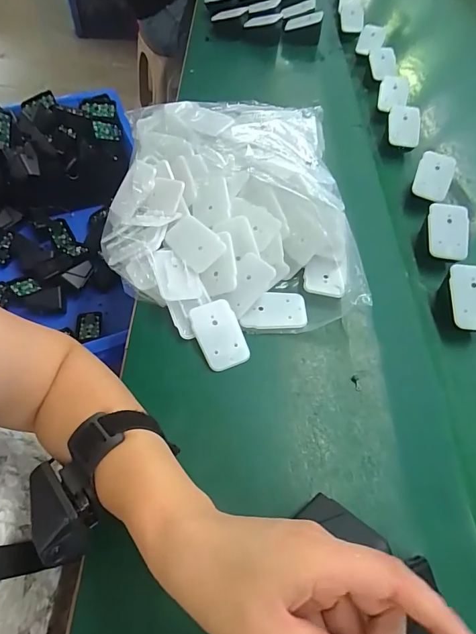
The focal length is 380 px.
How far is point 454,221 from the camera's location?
441 mm

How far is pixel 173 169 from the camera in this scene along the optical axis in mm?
449

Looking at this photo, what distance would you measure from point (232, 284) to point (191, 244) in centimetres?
6.4

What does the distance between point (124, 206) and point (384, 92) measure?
1.451 feet

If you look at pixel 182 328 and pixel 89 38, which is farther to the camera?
pixel 89 38

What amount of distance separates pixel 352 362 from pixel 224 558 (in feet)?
0.784

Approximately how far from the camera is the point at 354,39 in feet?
2.311

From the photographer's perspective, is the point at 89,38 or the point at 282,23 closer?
the point at 282,23

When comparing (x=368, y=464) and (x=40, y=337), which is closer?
(x=40, y=337)

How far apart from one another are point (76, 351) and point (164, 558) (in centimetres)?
17.9

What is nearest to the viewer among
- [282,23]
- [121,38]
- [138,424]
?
[138,424]

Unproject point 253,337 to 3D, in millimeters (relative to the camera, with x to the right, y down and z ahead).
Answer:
(15, 21, 383)

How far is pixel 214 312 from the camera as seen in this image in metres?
0.377

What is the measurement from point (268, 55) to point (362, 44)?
0.166 m

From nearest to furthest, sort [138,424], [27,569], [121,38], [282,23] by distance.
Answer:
[138,424]
[27,569]
[282,23]
[121,38]

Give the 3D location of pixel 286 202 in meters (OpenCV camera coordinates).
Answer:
(0.051, -0.123, 0.409)

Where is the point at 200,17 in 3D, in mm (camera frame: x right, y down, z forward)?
(-75, -585, 740)

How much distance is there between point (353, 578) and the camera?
170mm

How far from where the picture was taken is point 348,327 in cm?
39.0

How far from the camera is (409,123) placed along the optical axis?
0.538m

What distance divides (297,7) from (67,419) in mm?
776

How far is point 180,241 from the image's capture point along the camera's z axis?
40.8 centimetres

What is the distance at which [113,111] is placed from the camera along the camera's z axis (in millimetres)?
738
